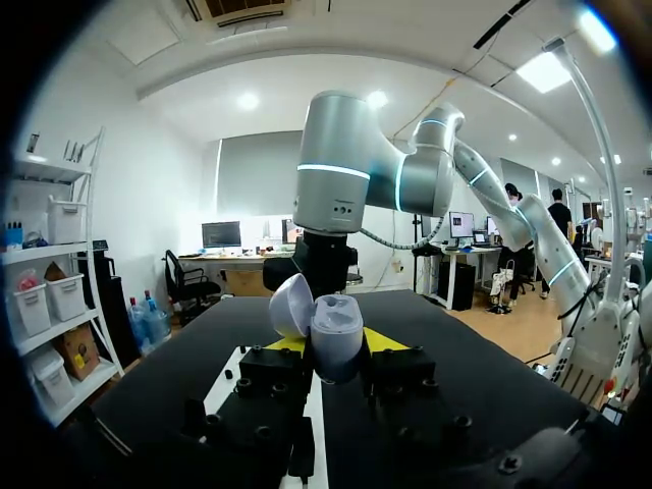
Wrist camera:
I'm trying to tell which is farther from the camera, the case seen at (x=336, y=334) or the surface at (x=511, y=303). The surface at (x=511, y=303)
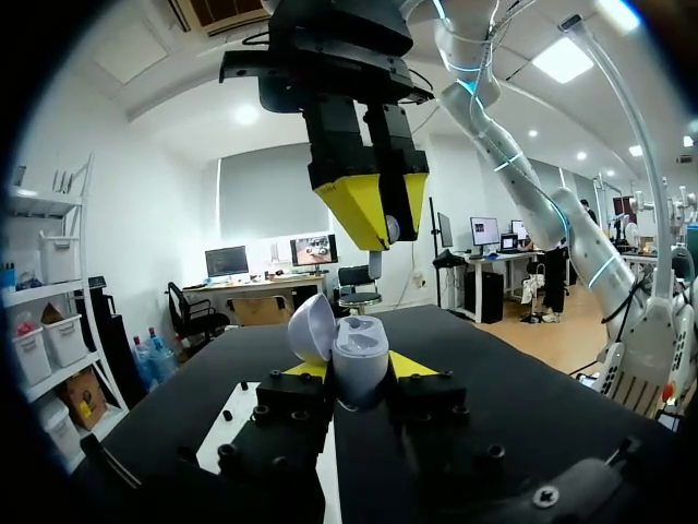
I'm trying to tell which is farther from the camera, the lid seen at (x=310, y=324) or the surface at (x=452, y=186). The surface at (x=452, y=186)
